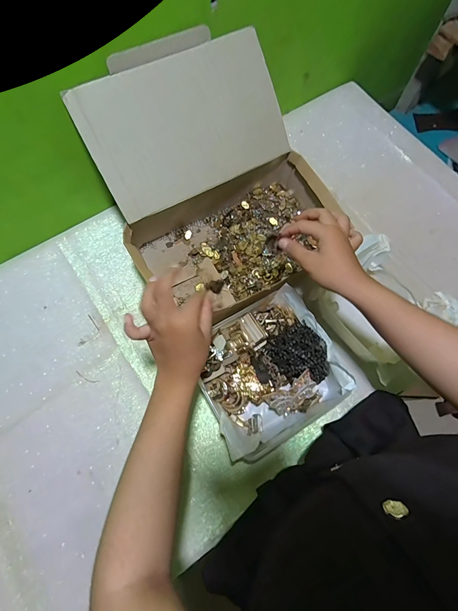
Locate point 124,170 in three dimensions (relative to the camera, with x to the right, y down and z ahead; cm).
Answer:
(-15.7, -20.2, 47.1)

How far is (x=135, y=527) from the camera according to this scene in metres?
0.27

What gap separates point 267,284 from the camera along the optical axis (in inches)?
21.96

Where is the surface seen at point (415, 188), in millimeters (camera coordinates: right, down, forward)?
(393, -247, 660)

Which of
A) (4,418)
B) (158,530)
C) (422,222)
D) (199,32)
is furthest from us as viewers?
(422,222)

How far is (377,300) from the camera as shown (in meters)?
0.36

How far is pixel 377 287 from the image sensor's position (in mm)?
369

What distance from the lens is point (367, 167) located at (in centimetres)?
68.3

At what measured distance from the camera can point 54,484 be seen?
472mm

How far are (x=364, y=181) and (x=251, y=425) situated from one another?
1.825 ft

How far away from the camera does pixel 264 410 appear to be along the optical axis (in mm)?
513

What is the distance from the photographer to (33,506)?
463 millimetres

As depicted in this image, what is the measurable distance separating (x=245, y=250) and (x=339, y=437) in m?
0.34

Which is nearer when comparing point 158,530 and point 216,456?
point 158,530

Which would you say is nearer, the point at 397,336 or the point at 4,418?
the point at 397,336

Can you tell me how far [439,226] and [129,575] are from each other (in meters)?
0.75

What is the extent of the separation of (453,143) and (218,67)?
0.76 meters

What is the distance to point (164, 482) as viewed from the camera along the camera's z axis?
30.5cm

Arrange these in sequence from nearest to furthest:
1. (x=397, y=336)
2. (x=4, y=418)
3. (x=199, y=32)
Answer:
(x=397, y=336) < (x=199, y=32) < (x=4, y=418)

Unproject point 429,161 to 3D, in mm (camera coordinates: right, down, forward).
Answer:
(428, -307, 668)

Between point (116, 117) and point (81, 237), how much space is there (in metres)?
0.24

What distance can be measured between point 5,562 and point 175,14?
80.7 cm
